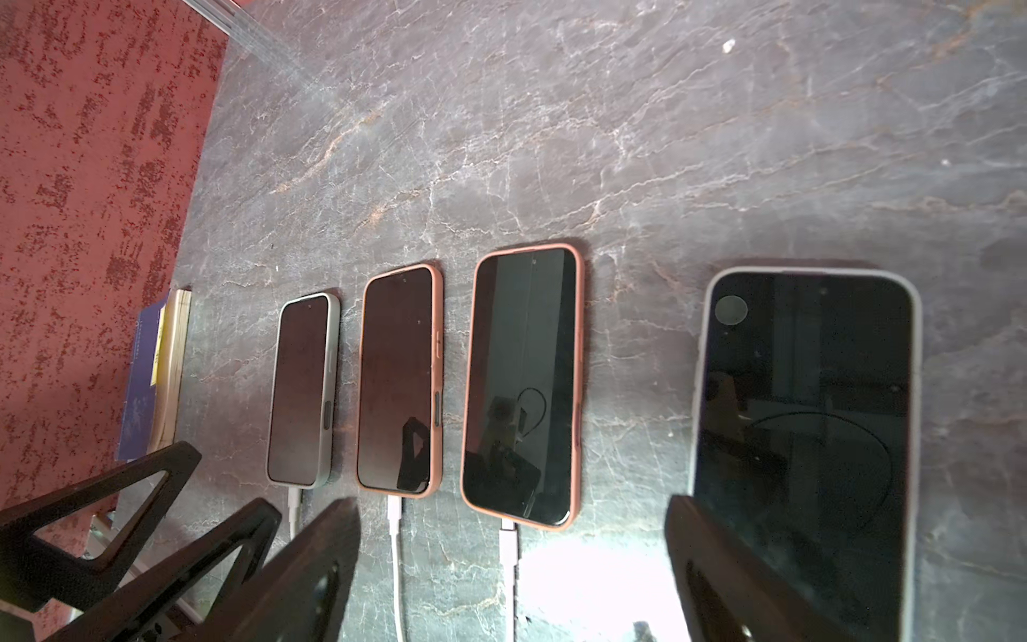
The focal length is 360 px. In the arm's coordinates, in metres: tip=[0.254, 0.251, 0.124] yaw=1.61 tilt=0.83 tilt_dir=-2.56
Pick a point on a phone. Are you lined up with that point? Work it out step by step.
Phone: pixel (807, 377)
Spot straight below the gripper: (614, 462)
Gap right in the image ≈ 0.087 m
Gap up in the image ≈ 0.039 m
Image right, in the arm's axes = (cos(yaw), sin(yaw)) = (cos(1.61), sin(1.61)) = (-0.039, 0.999)
Image up, in the arm's axes = (-sin(yaw), cos(yaw)) = (-0.999, -0.039)
Move = gap right * image right + gap up * image up = 0.087 * (-0.039, 0.999) + 0.039 * (-0.999, -0.039) = (-0.042, 0.085) m
New position = tip + move = (0.254, 0.251) + (-0.042, 0.085) = (0.212, 0.336) m
Distance to move = sqrt((-0.042)^2 + 0.085^2) = 0.095 m
Lined up (within 0.02 m)? 0.095 >= 0.02, so no
